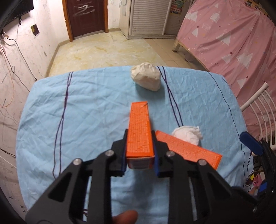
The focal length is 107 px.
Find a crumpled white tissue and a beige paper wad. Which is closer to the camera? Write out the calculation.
Crumpled white tissue: at (187, 135), depth: about 13.6 cm
Beige paper wad: at (146, 78), depth: about 16.3 cm
Depths: 13.6 < 16.3
Closer to the camera: crumpled white tissue
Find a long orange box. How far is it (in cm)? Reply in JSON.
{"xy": [139, 130], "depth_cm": 10.6}
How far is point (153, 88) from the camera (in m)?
0.18
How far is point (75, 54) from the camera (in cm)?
140.8
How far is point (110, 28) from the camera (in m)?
1.85
